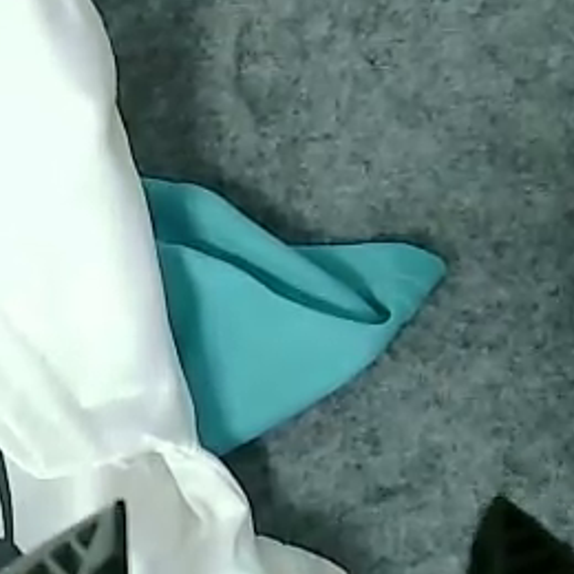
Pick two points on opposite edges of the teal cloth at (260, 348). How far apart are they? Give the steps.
Actual span: about 5.8 cm
Opposite edges: (232, 450), (289, 246)
Span in pixels = sqrt((289 - 232)^2 + (450 - 246)^2) = 212 px
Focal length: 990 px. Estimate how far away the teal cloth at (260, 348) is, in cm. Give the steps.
Depth = focal length * actual span / span in pixels = 990 * 5.8 / 212 = 27.1 cm
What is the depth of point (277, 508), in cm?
28.2
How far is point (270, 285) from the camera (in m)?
0.27
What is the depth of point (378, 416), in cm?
27.6
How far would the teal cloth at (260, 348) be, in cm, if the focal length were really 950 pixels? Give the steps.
Depth = focal length * actual span / span in pixels = 950 * 5.8 / 212 = 26.0 cm
